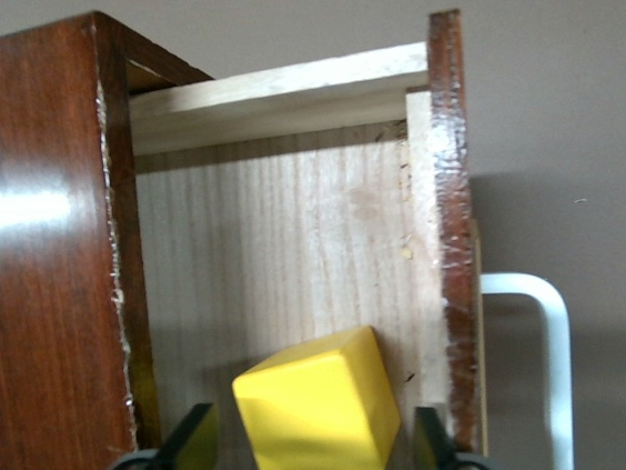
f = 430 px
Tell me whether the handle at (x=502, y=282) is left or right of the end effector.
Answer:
Right.
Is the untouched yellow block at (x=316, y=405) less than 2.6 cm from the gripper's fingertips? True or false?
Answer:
True.
